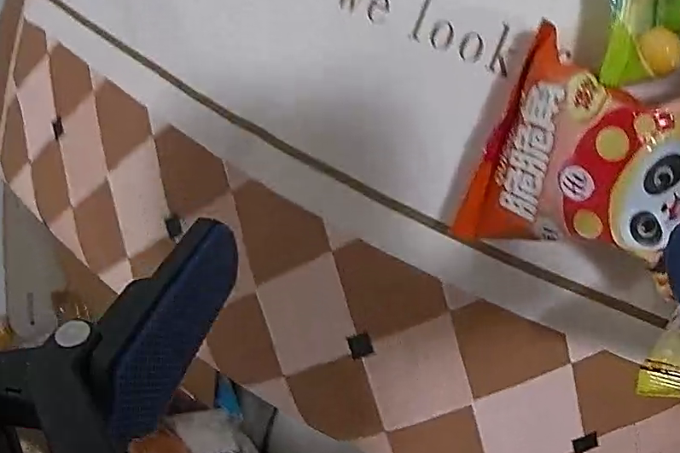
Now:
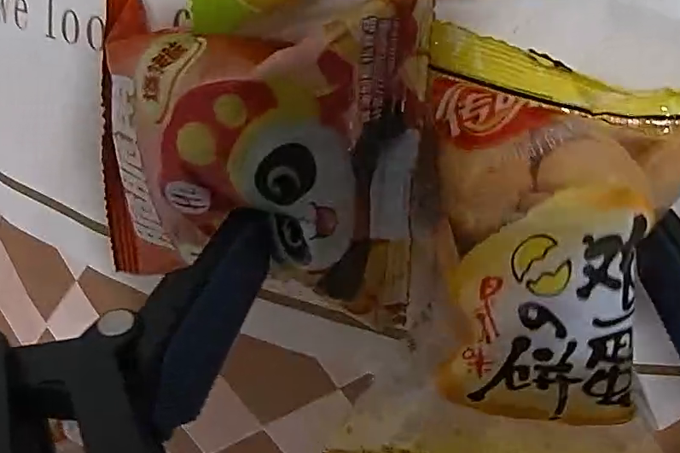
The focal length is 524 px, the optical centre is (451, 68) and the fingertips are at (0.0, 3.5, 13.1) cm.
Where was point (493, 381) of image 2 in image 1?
out of view
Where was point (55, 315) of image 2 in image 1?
[276, 281]
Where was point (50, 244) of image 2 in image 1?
[316, 214]
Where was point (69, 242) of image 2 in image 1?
[345, 216]
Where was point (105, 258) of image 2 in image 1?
[391, 232]
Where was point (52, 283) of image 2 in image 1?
[294, 252]
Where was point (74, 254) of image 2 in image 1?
[345, 227]
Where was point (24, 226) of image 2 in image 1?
[286, 193]
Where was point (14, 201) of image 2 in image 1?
[285, 168]
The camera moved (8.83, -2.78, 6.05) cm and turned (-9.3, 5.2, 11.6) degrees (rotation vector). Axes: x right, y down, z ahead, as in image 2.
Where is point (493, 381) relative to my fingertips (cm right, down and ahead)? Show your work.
Match in image 1: out of view, so can't triangulate
Depth by eye: about 9.2 cm
Right of the camera: about 0.9 cm
Down from the camera: about 6.3 cm
Offset = (right, down, depth) - fingertips = (0.9, 6.3, 9.2) - (0.0, 3.5, 13.1) = (0.9, 2.8, -3.9) cm
If I closed now, would that point be between the fingertips? maybe
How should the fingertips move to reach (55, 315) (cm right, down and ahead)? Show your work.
Match in image 1: (276, 281)
Lens distortion: too large to triangulate
Depth by eye: about 14.9 cm
Right of the camera: about -16.1 cm
Down from the camera: about 10.0 cm
Offset = (right, down, depth) - fingertips = (-16.1, 10.0, 14.9) - (0.0, 3.5, 13.1) = (-16.1, 6.5, 1.8) cm
If I closed now, would that point be between the fingertips? no
